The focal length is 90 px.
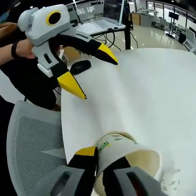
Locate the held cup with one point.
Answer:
(129, 157)

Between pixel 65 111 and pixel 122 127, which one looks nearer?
pixel 122 127

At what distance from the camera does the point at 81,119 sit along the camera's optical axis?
0.850 ft

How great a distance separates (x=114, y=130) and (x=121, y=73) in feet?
0.716

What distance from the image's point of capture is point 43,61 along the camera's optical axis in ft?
0.353

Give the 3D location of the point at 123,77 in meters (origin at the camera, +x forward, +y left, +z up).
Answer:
(0.306, -0.097, 0.079)

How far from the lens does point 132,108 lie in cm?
24.1

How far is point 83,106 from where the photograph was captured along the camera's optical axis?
0.919 ft

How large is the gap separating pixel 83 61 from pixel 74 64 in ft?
0.152

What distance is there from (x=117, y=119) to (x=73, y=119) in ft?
0.454

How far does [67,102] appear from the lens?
0.305m

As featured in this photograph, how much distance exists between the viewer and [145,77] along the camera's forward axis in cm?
28.7

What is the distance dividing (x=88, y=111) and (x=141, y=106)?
169 millimetres

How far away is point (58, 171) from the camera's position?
0.041m

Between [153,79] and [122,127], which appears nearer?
[122,127]

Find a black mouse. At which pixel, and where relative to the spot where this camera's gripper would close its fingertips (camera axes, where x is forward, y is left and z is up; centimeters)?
(80, 66), offset (23.8, 8.8, 20.5)

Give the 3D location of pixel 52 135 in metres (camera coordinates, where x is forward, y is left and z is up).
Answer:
(0.245, 0.159, -0.128)

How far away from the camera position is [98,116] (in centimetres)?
25.1

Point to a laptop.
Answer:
(108, 14)

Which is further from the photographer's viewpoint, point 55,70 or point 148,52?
point 148,52

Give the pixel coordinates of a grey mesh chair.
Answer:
(35, 151)
